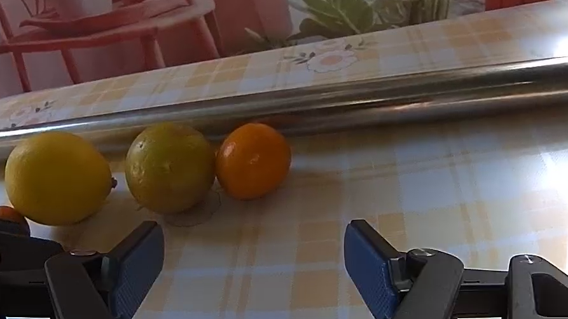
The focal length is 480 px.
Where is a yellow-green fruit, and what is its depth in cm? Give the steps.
Position in the image: (170, 162)
Edge pixels: (169, 122), (169, 213)
Apparent size = 213 - 122 = 91 px
Real size ≈ 4.6 cm
Depth = focal length × real size / apparent size = 480 × 4.6 / 91 = 24.3 cm
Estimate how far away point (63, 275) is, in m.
0.087
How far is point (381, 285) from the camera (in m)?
0.098
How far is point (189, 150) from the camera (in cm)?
23.7
